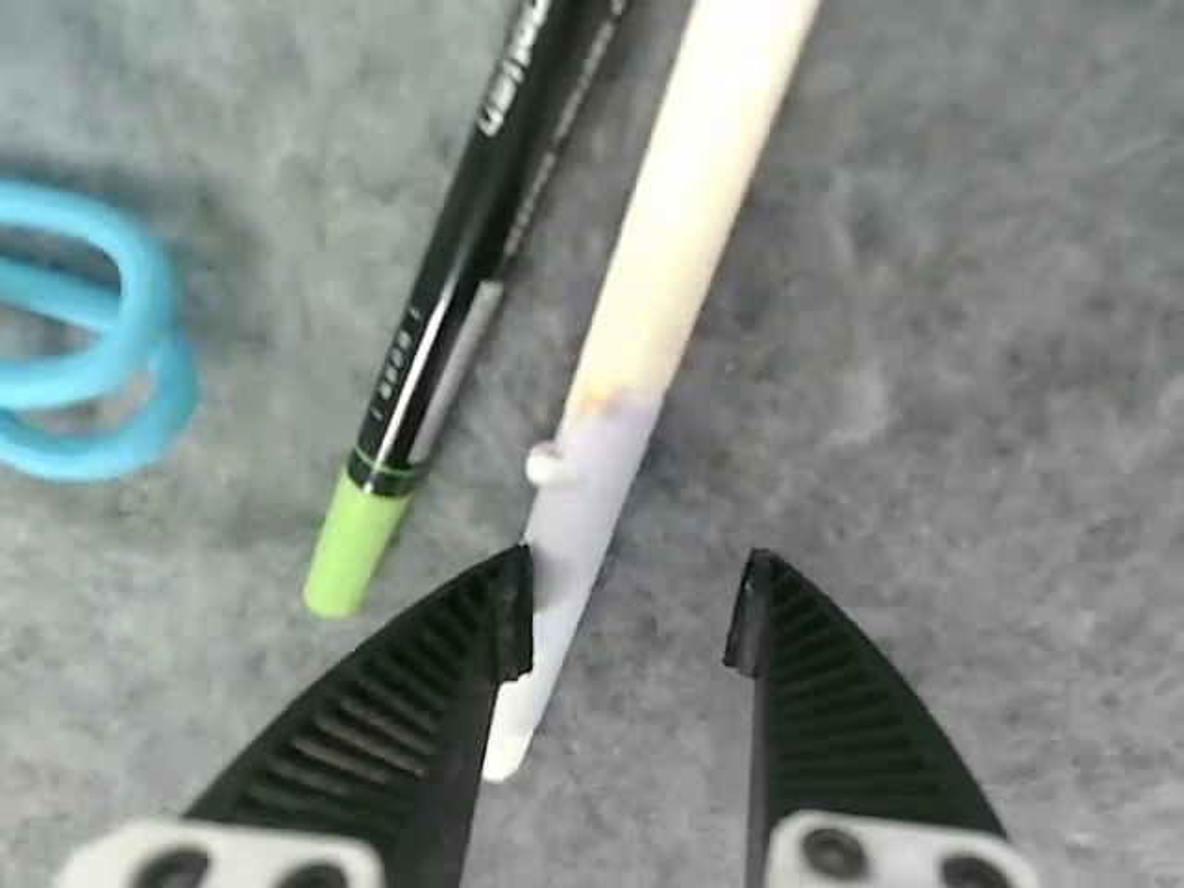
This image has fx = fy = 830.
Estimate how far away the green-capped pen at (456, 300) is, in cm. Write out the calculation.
Real size ≈ 1.0 cm
Opposite edges: (415, 282), (493, 316)
Apparent size = sqrt((493 - 415)^2 + (316 - 282)^2) = 85 px
Distance from the camera = focal length * real size / apparent size = 830 * 1.0 / 85 = 9.8 cm
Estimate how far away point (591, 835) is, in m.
0.161
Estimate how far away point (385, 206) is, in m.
0.108
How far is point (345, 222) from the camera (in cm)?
10.9
